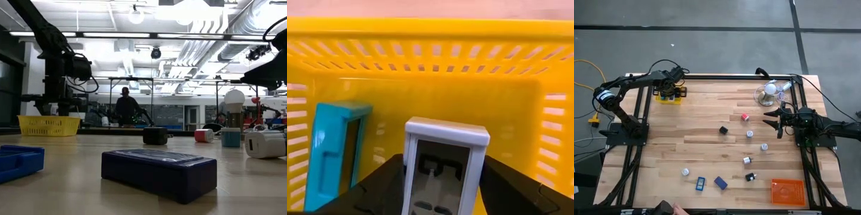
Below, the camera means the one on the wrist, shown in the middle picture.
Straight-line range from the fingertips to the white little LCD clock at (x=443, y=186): 0.013 meters.
